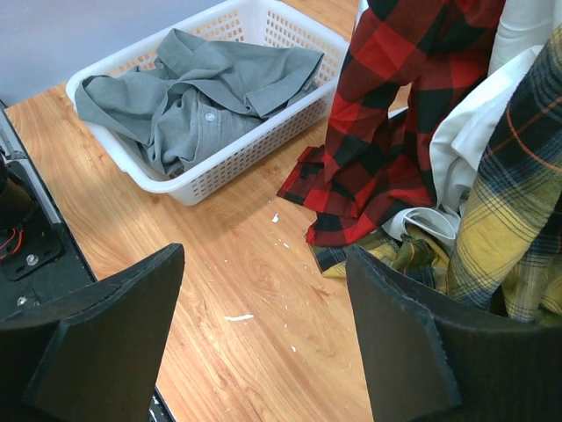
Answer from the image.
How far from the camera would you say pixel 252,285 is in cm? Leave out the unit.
41.5

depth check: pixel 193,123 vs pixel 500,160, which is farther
pixel 193,123

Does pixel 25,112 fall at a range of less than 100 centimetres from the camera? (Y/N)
Y.

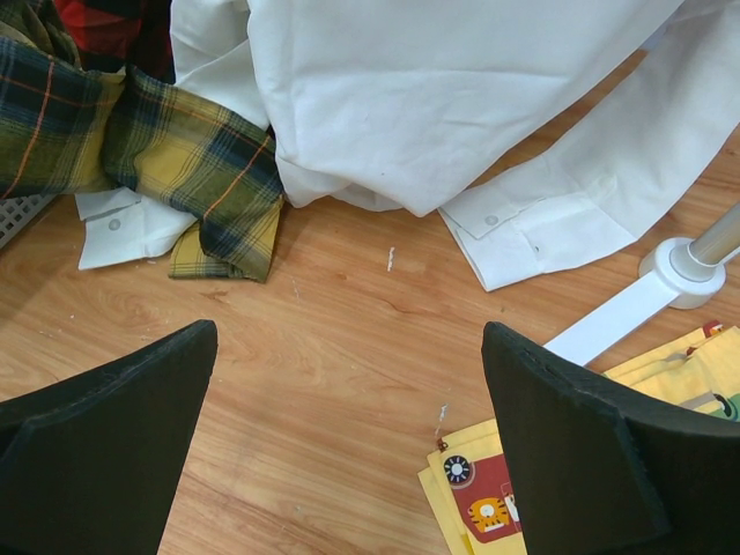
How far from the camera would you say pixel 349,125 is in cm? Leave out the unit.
29.3

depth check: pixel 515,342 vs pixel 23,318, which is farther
pixel 23,318

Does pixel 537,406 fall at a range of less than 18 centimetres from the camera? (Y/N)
Y.

